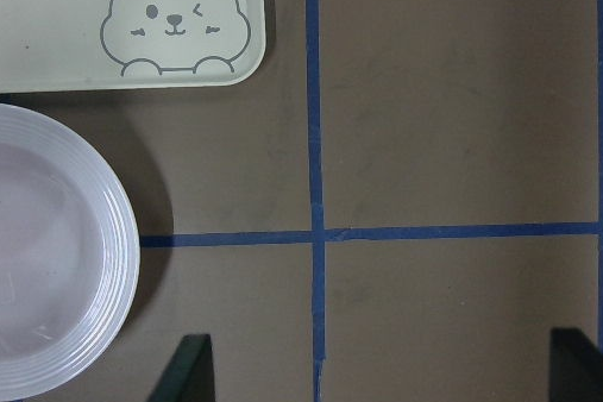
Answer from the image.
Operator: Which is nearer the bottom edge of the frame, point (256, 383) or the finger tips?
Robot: Point (256, 383).
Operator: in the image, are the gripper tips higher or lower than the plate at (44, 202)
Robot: Lower.
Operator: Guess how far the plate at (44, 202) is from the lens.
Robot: 43.2 centimetres.
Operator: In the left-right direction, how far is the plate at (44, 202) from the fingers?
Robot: 24.1 centimetres to the left.
